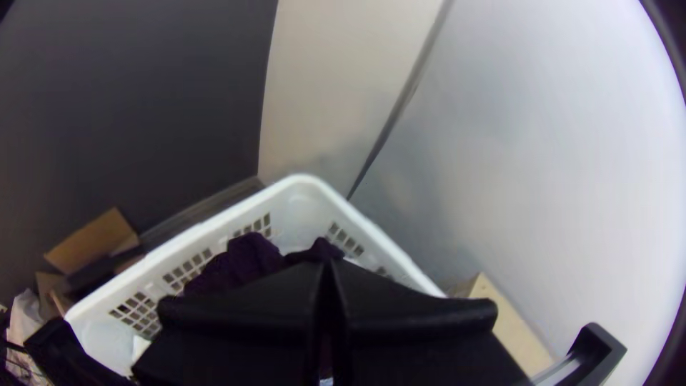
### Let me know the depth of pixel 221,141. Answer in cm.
101.8 cm.

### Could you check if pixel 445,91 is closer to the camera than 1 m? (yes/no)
Yes.

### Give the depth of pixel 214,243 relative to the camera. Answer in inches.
14.9 in.

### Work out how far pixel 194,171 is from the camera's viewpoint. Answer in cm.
102.8 cm.

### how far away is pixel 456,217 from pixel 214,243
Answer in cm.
54.6 cm.

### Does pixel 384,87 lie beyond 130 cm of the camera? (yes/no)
No.

